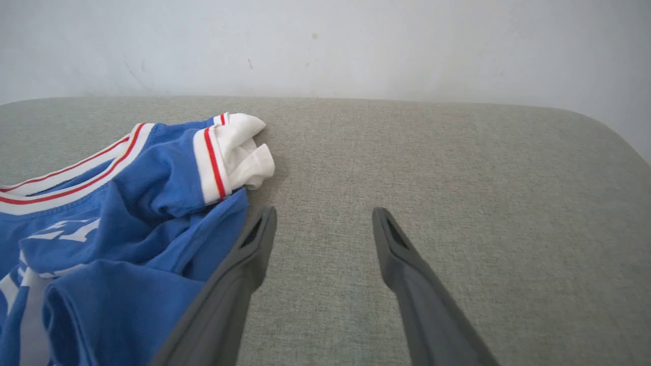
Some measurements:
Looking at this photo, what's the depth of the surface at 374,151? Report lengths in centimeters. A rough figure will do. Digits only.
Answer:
27
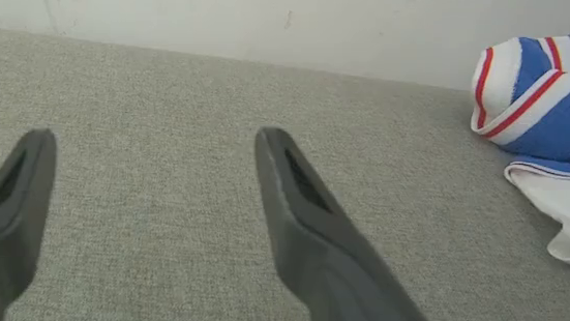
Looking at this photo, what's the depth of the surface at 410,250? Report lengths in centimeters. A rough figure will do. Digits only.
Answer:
28
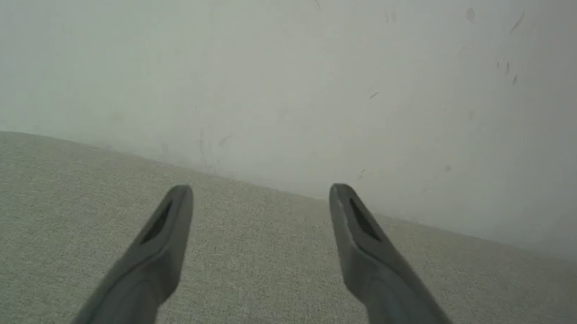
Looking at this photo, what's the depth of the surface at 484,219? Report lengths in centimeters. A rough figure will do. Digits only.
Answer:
60
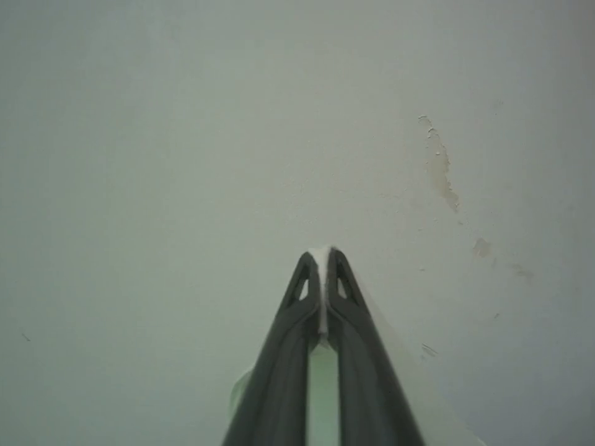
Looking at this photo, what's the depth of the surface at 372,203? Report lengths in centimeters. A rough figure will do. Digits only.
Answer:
26
